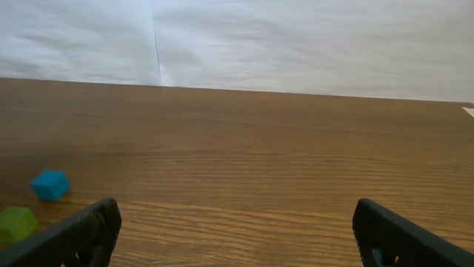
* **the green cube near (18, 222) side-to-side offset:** Left: 0.23 m
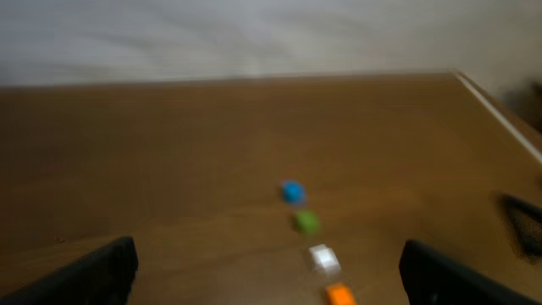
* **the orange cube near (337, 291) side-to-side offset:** Right: 0.09 m
